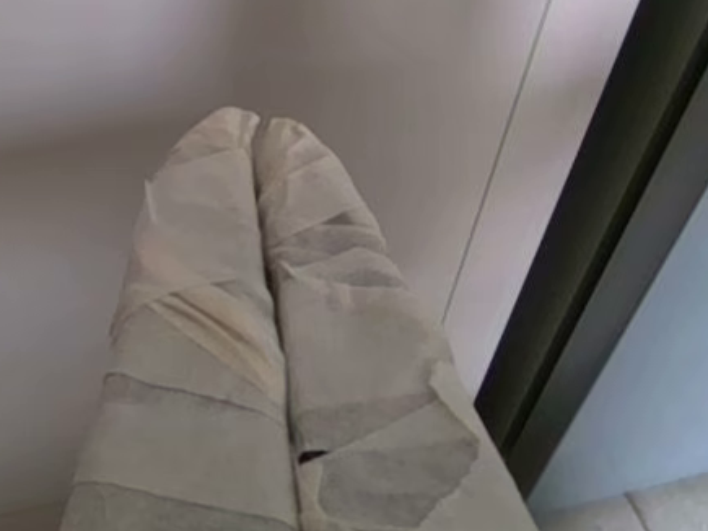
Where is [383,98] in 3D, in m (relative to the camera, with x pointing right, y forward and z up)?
(0.016, 0.694, 0.108)

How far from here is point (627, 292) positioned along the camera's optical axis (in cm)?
87.3

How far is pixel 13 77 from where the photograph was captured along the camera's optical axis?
0.56 metres

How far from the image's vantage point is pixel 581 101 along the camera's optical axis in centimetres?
77.6

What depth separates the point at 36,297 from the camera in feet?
2.40

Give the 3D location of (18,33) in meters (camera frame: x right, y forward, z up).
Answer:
(-0.178, 0.544, 0.124)

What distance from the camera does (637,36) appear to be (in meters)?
0.78

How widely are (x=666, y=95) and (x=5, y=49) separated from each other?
44.7cm

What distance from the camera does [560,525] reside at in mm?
1199

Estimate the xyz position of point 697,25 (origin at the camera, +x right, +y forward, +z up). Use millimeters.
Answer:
(212, 720, 154)

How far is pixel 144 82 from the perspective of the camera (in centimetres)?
60.6

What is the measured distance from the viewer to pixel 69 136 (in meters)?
0.62

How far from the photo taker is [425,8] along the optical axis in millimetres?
642
